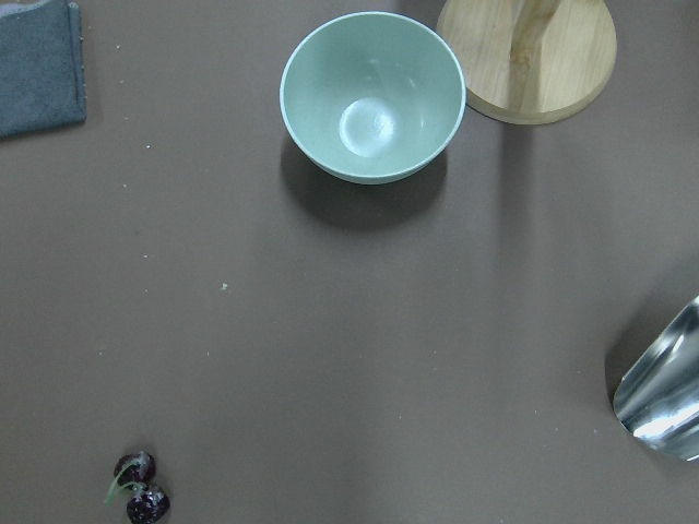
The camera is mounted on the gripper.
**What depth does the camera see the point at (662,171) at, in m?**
Measured from the camera, the point at (662,171) is 0.403 m away.

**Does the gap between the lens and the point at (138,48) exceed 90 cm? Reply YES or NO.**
NO

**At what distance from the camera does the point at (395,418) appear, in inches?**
From the lens, the point at (395,418) is about 14.5 in away.

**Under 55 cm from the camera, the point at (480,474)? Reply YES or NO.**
YES

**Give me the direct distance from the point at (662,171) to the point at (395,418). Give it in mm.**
The point at (395,418) lies at a distance from the point at (662,171) of about 288 mm.

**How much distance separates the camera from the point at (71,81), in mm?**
The range from the camera to the point at (71,81) is 426 mm.

